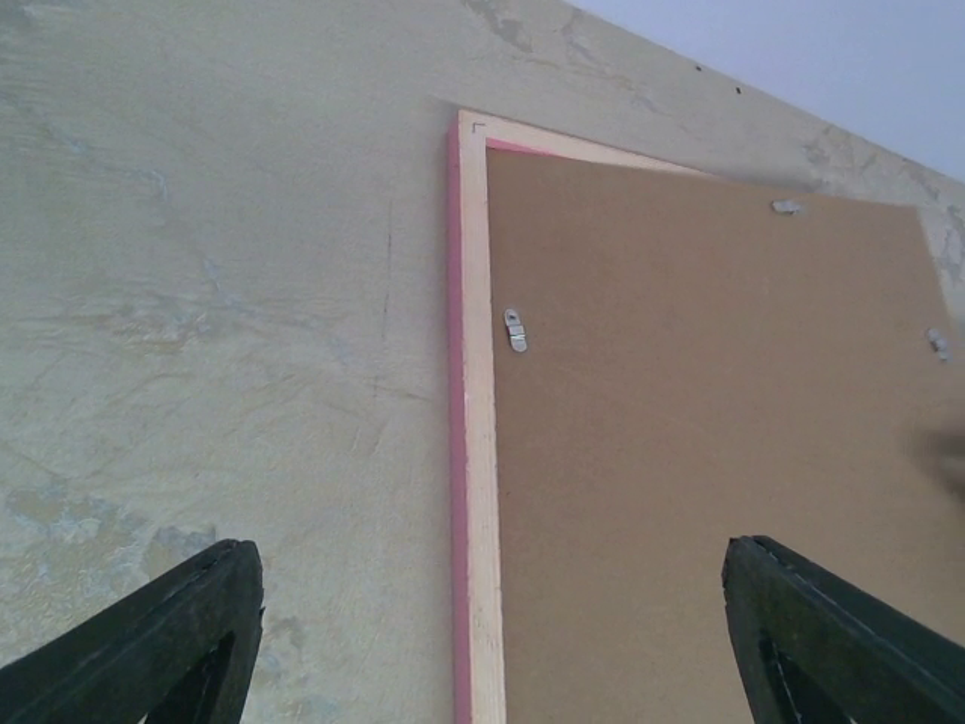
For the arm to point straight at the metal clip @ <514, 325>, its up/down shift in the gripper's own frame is 4 cm down.
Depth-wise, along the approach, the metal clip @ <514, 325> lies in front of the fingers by 22 cm.
